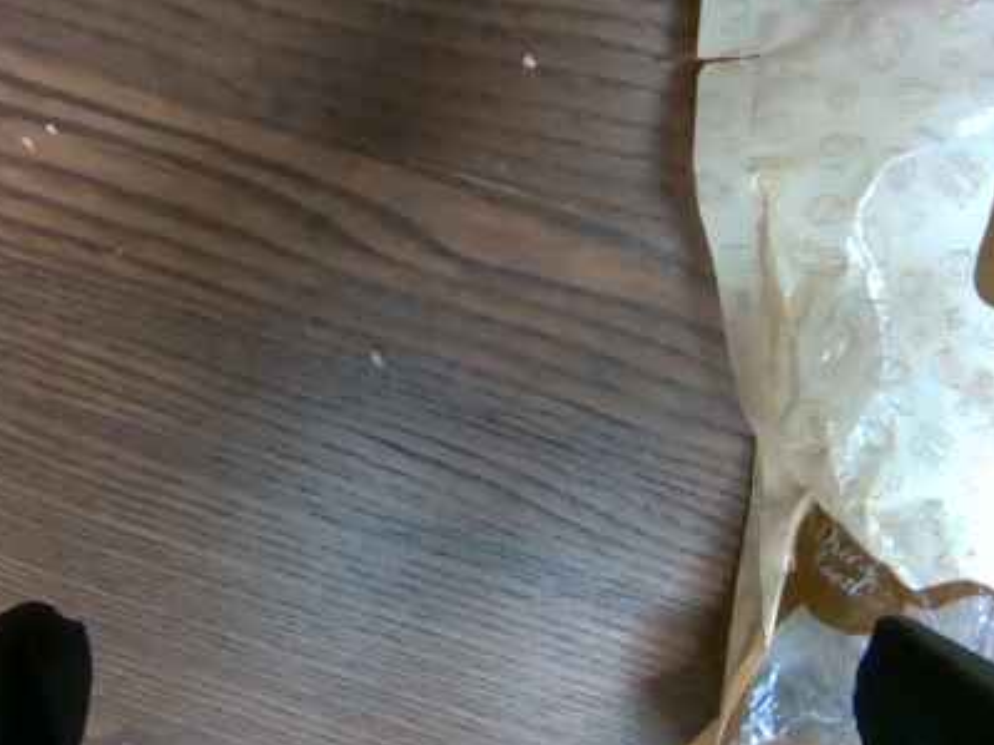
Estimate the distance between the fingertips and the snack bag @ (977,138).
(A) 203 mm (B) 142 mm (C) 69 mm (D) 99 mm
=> (D)
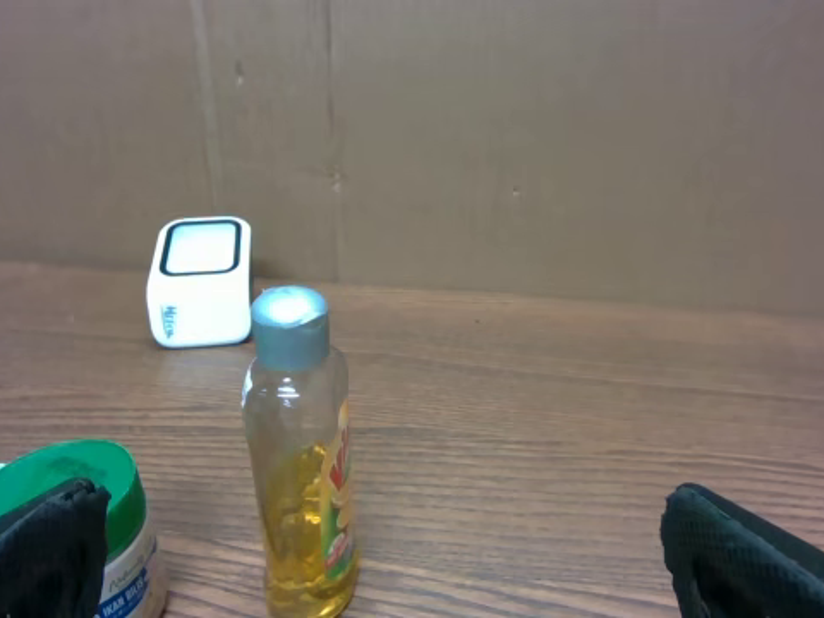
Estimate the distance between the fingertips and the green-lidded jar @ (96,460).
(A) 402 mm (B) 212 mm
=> (B)
